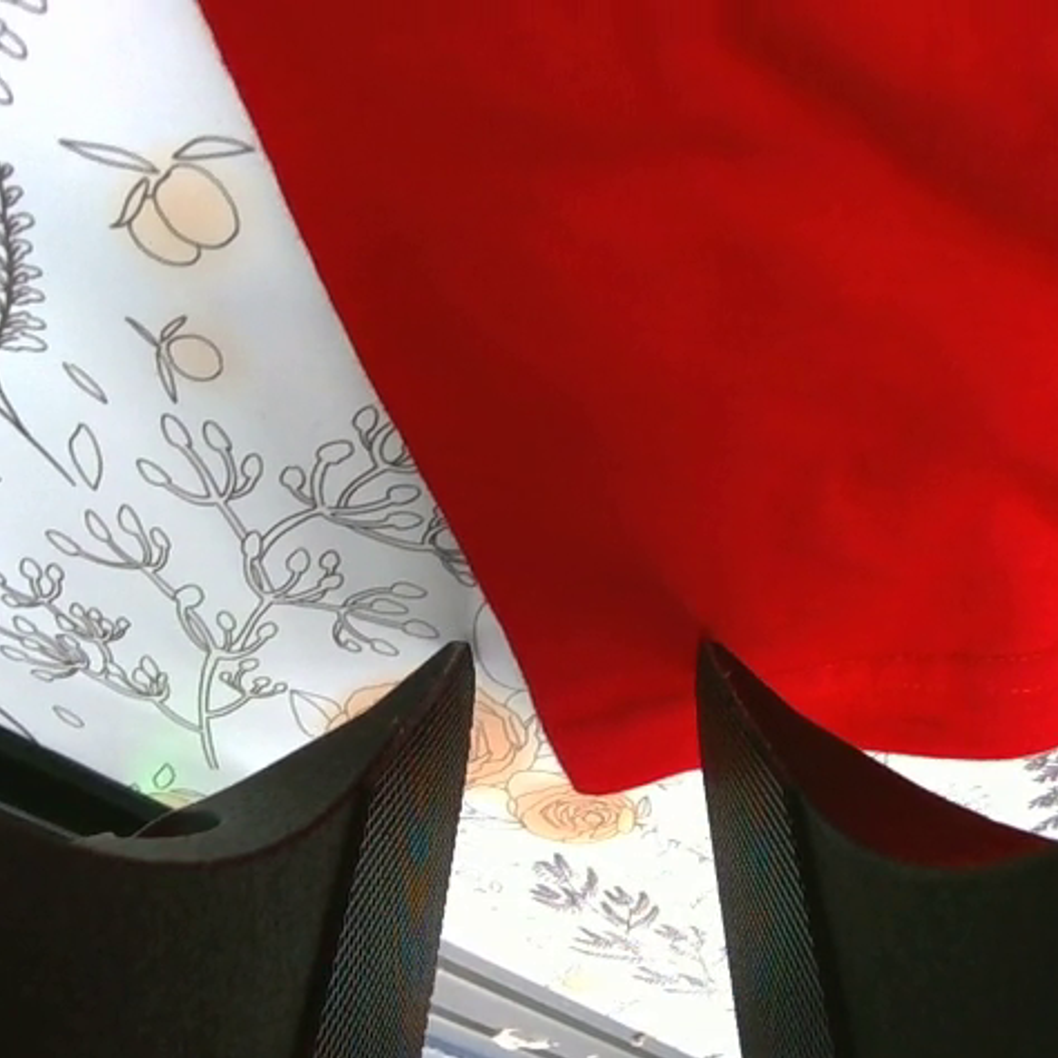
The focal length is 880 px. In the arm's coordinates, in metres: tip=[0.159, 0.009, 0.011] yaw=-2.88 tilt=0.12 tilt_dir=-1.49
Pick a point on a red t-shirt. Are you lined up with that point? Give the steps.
Red t-shirt: at (849, 340)
Spot straight below the gripper: (581, 652)
Offset right in the image ≈ 0.035 m
Offset up in the image ≈ 0.060 m
Image right, in the arm's axes = (cos(yaw), sin(yaw)) = (cos(-2.88), sin(-2.88)) = (-0.966, -0.259)
Image up, in the arm's axes = (-sin(yaw), cos(yaw)) = (0.259, -0.966)
Move = offset right * image right + offset up * image up = 0.035 * (-0.966, -0.259) + 0.060 * (0.259, -0.966) = (-0.018, -0.067) m
Goal = tip + move = (0.159, 0.009) + (-0.018, -0.067) = (0.141, -0.058) m
Length of the move = sqrt((-0.018)^2 + (-0.067)^2) = 0.069 m
Lined up (within 0.02 m)? 0.069 >= 0.02, so no
